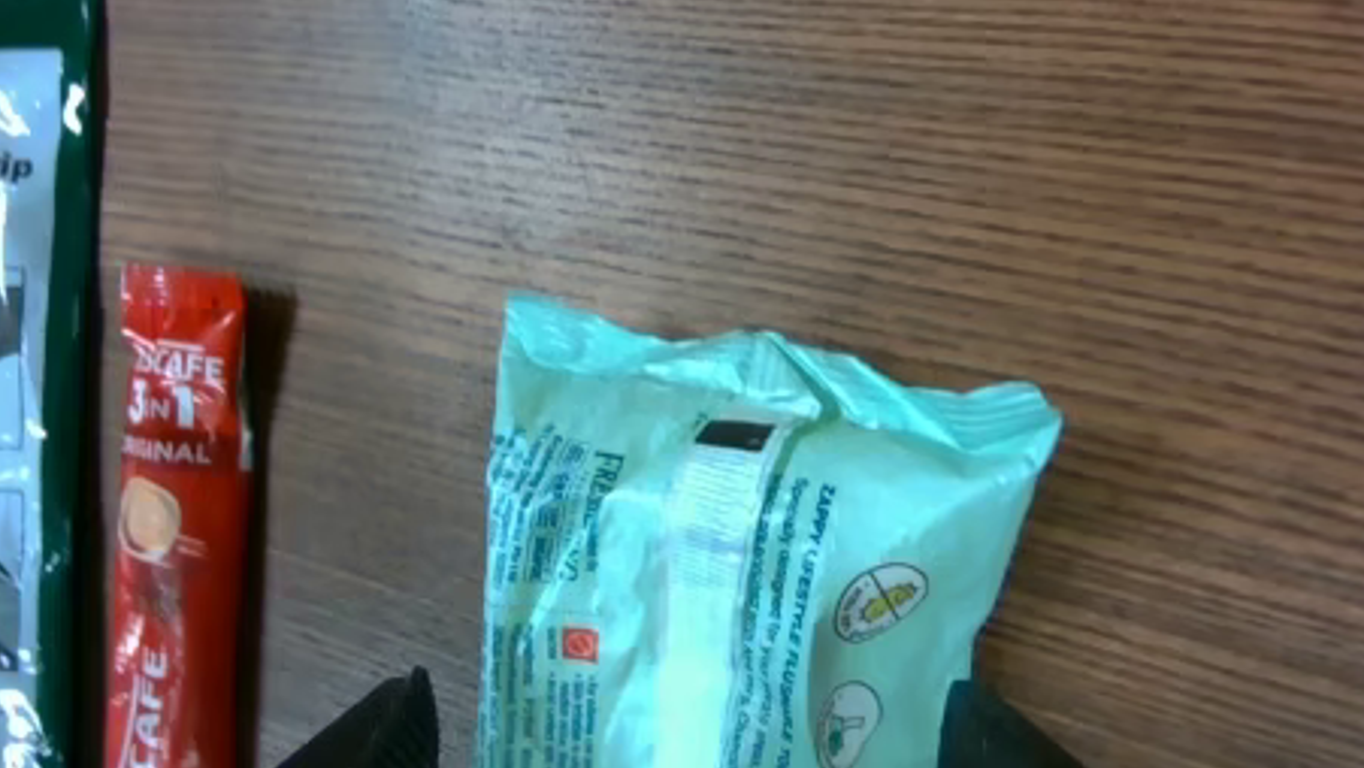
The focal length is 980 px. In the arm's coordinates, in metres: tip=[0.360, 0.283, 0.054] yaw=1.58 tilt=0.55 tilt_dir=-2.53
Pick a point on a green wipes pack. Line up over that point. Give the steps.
Green wipes pack: at (760, 503)
Going straight down, the gripper lands at: (759, 653)
Gap right in the picture: about 0.001 m
Gap up in the picture: about 0.019 m
Picture right, in the arm's axes = (cos(yaw), sin(yaw)) = (cos(1.58), sin(1.58)) = (-0.009, 1.000)
Picture up, in the arm's axes = (-sin(yaw), cos(yaw)) = (-1.000, -0.009)
Move = gap right * picture right + gap up * picture up = 0.001 * (-0.009, 1.000) + 0.019 * (-1.000, -0.009) = (-0.019, 0.001) m
Goal = tip + move = (0.360, 0.283) + (-0.019, 0.001) = (0.341, 0.284) m
Length of the move = sqrt((-0.019)^2 + 0.001^2) = 0.019 m
Lined up before the move (within 0.02 m)? 0.019 < 0.02, so yes
